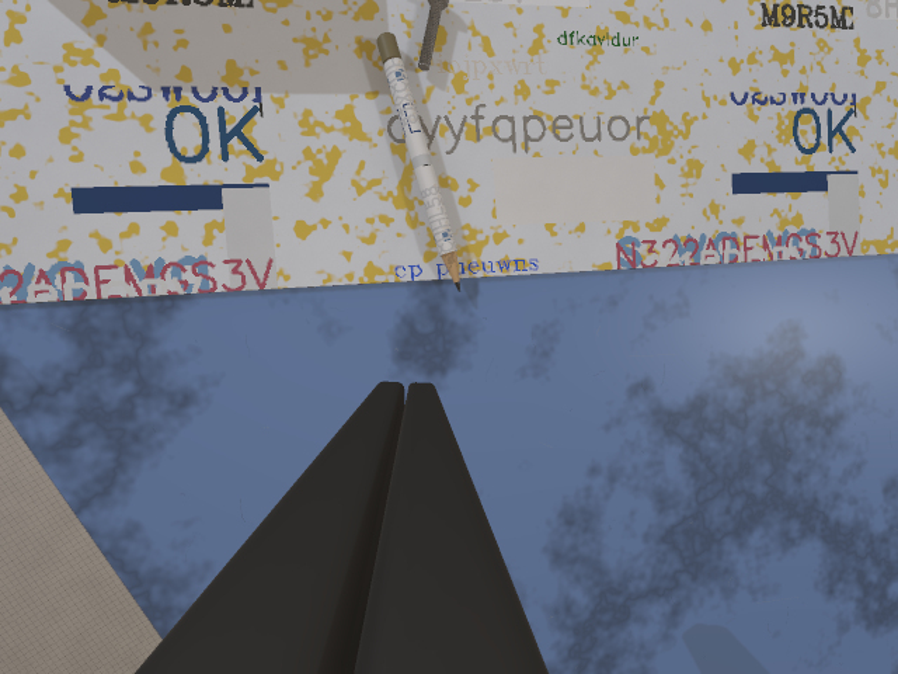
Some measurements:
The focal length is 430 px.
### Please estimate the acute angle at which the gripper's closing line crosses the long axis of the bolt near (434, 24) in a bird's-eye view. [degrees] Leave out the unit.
79

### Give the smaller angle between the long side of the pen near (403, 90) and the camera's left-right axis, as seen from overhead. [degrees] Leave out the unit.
73

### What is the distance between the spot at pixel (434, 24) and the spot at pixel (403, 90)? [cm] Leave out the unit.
4

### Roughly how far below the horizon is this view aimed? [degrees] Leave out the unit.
81

